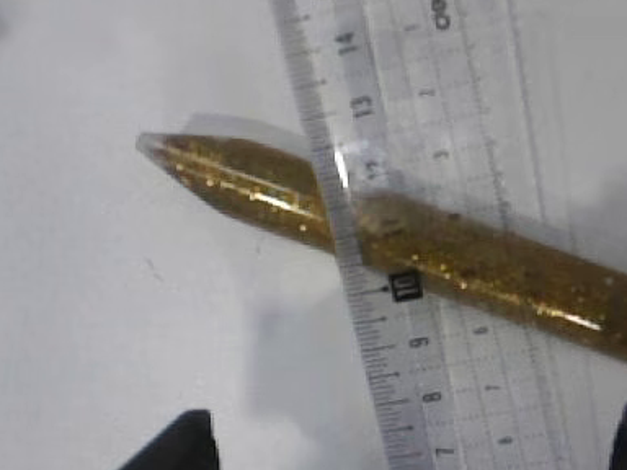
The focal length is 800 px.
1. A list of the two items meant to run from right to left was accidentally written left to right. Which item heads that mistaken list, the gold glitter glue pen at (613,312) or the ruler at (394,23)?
The ruler.
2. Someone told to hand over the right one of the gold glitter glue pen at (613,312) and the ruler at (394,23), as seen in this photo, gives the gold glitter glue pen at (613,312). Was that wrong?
No.
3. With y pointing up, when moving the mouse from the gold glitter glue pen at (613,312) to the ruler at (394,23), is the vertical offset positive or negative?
Positive.
